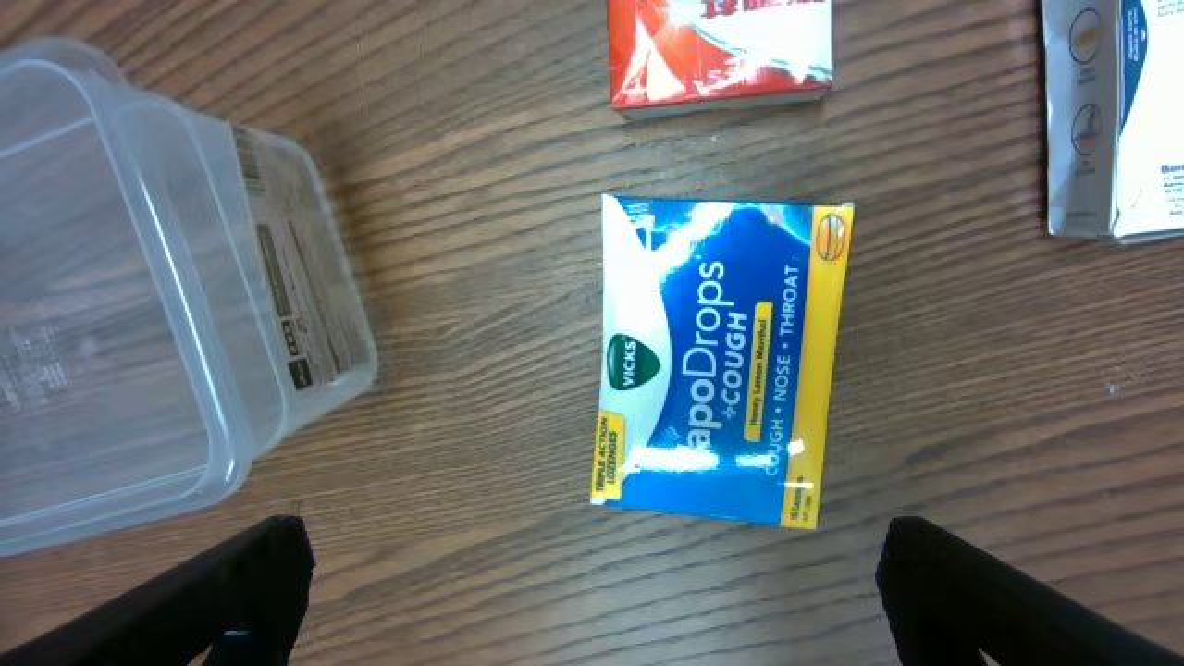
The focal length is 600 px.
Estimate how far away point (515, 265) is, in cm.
24.4
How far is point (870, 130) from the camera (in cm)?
21.1
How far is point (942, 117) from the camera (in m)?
0.21
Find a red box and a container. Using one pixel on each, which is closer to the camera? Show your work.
Red box: at (705, 54), depth ≈ 19.1 cm
Container: at (187, 343), depth ≈ 16.0 cm
Depths: 16.0 < 19.1
Closer to the camera: container
